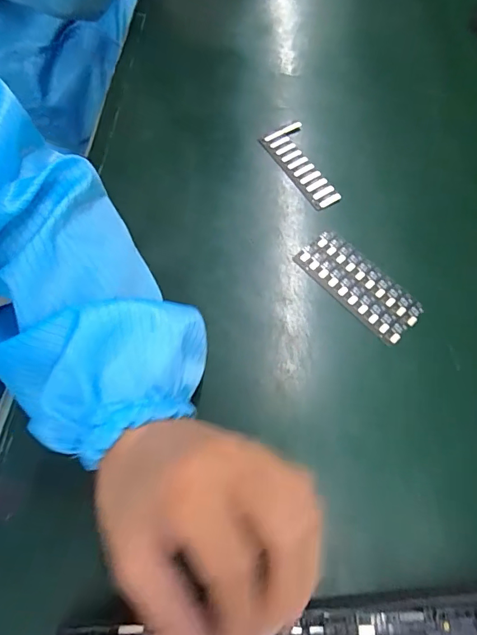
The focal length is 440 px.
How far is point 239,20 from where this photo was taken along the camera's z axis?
1.563ft

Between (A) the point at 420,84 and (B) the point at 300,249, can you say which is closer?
(B) the point at 300,249

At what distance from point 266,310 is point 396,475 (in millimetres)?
134

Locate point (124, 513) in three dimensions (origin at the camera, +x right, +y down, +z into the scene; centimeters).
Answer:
(-5.0, 8.5, 21.9)

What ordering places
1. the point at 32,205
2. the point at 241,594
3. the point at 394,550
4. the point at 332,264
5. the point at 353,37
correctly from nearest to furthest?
1. the point at 241,594
2. the point at 394,550
3. the point at 32,205
4. the point at 332,264
5. the point at 353,37

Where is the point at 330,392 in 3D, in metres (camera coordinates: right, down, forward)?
(0.063, 0.046, 0.295)

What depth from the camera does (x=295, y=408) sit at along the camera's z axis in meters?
0.294

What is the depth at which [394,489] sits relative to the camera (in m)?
0.267

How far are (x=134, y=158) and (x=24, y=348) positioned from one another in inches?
8.86

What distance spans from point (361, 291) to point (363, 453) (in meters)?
0.113

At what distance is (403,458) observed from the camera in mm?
273

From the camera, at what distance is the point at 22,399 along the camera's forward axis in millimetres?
286

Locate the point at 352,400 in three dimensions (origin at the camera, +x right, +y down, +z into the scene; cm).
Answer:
(7.7, 5.1, 29.2)

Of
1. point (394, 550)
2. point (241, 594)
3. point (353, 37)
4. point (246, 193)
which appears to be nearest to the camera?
point (241, 594)

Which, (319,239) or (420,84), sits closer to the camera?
(319,239)

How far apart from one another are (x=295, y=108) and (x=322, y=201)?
0.131m

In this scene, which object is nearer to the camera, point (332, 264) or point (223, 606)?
point (223, 606)

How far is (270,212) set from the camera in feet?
1.160

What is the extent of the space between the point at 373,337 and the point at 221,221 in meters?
0.154

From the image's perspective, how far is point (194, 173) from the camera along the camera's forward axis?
390 millimetres

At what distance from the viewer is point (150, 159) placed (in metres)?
0.404

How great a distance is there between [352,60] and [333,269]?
9.66 inches

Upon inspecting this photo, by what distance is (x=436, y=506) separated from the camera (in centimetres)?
26.0
